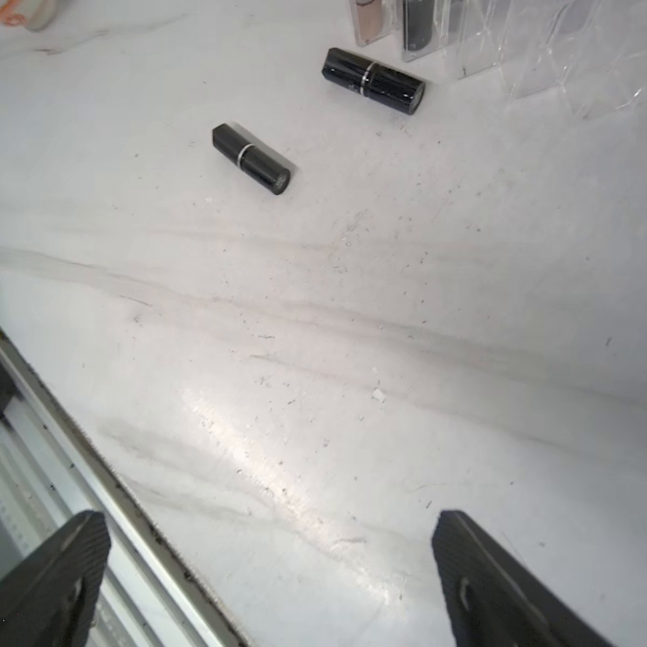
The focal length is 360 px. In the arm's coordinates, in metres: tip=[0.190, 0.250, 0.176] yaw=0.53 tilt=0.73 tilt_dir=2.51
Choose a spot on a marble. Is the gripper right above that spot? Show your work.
Marble: at (242, 248)
Going straight down, the gripper lands at: (352, 452)
Gap right in the picture ≈ -0.083 m
Gap up in the picture ≈ 0.145 m
Picture right, in the arm's axes = (cos(yaw), sin(yaw)) = (cos(0.53), sin(0.53)) = (0.863, 0.506)
Picture up, in the arm's axes = (-sin(yaw), cos(yaw)) = (-0.506, 0.863)
Move = gap right × picture right + gap up × picture up = -0.083 × (0.863, 0.506) + 0.145 × (-0.506, 0.863) = (-0.145, 0.083) m
Goal = tip + move = (0.190, 0.250) + (-0.145, 0.083) = (0.045, 0.333) m
Length of the move = √((-0.145)² + 0.083²) = 0.167 m
Lined up (within 0.02 m)? 0.167 ≥ 0.02, so no
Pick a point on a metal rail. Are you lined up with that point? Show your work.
Metal rail: at (89, 475)
Going straight down, the gripper lands at: (352, 452)
Gap right in the picture ≈ -0.235 m
Gap up in the picture ≈ -0.031 m
Picture right, in the arm's axes = (cos(yaw), sin(yaw)) = (cos(0.53), sin(0.53)) = (0.863, 0.506)
Picture up, in the arm's axes = (-sin(yaw), cos(yaw)) = (-0.506, 0.863)
Move = gap right × picture right + gap up × picture up = -0.235 × (0.863, 0.506) + (-0.031) × (-0.506, 0.863) = (-0.187, -0.146) m
Goal = tip + move = (0.190, 0.250) + (-0.187, -0.146) = (0.003, 0.104) m
Length of the move = √((-0.187)² + (-0.146)²) = 0.237 m
Lined up (within 0.02 m)? 0.237 ≥ 0.02, so no
